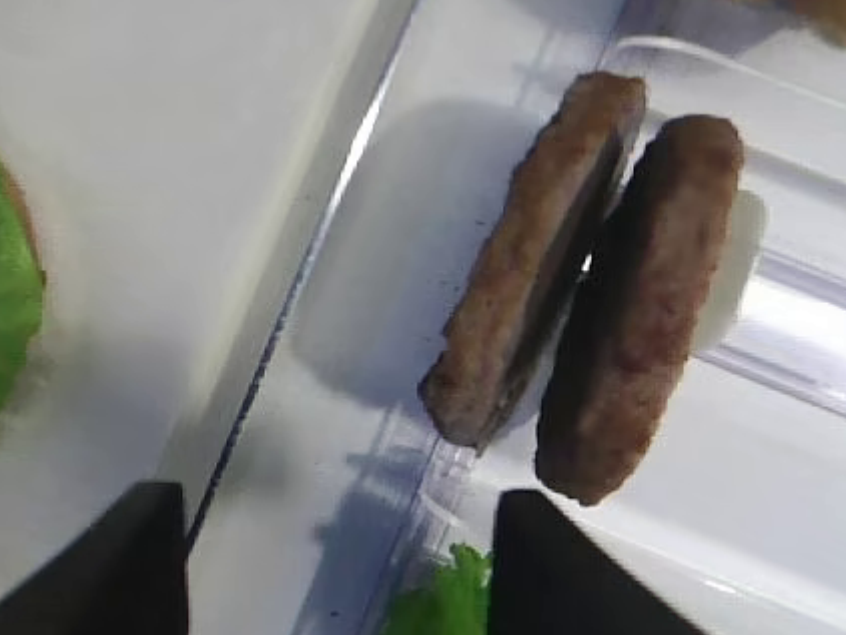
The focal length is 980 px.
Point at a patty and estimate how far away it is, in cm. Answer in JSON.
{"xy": [624, 341], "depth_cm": 18.6}
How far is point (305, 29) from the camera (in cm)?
28.5
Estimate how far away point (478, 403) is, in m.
0.20
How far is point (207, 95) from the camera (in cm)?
28.9
